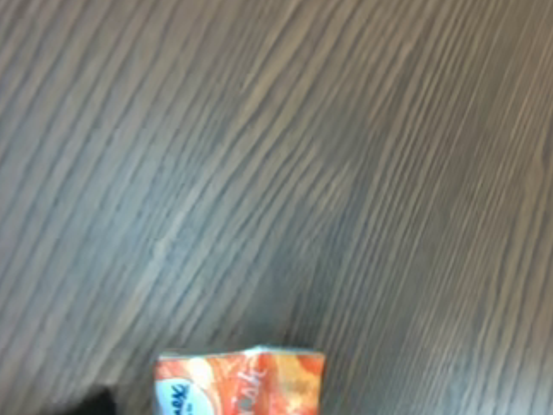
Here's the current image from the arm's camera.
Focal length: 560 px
- 3D dist the spot at (173, 249) to the spot at (415, 307) (cm): 12.5
- the spot at (134, 318) depth (from camera) (cm): 27.6
- viewer distance to the spot at (415, 307) (cm): 28.3
- the spot at (160, 126)–the spot at (151, 158) distance (cm): 1.7
